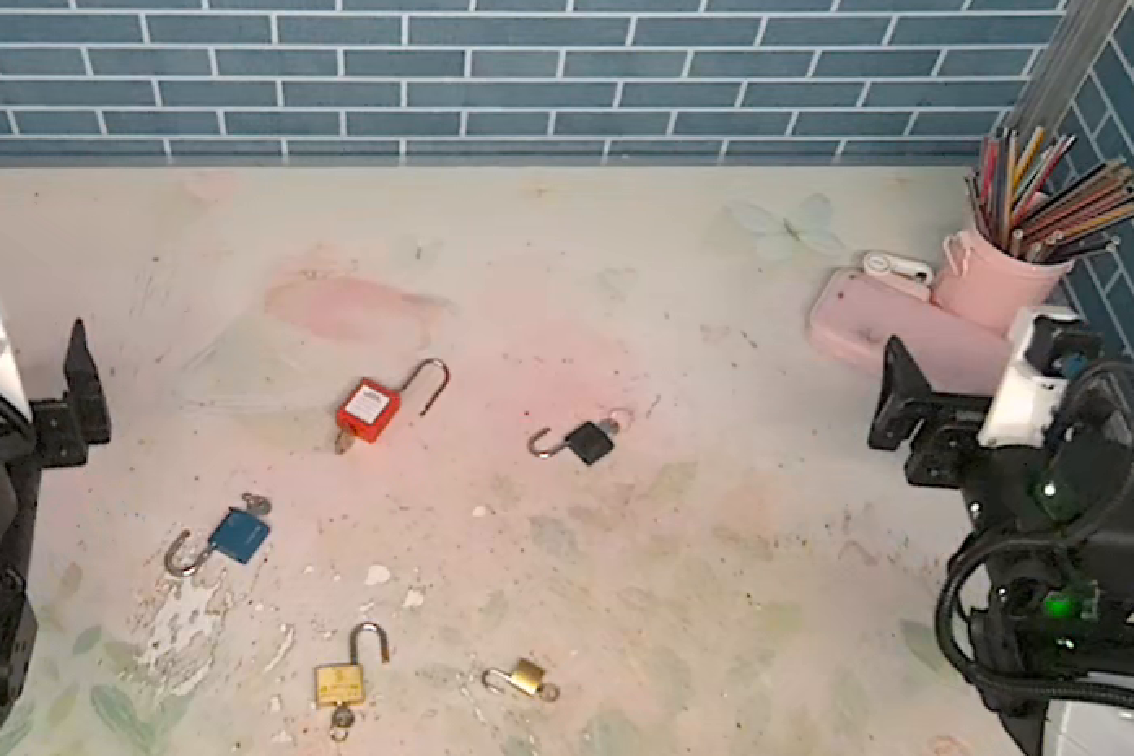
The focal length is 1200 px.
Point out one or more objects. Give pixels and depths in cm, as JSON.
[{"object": "coloured pencils bunch", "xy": [1027, 192], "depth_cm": 105.9}, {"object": "large brass padlock", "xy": [335, 685], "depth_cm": 88.4}, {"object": "small brass padlock", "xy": [529, 678], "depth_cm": 89.2}]
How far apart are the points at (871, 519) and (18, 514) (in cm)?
67.7
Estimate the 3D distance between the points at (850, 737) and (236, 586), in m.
0.471
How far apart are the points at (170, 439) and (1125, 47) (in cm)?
93.8
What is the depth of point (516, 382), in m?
1.074
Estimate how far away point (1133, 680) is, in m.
0.620
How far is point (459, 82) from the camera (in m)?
1.200
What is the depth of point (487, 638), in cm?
91.5
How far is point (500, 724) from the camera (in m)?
0.876
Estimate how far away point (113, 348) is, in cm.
109.1
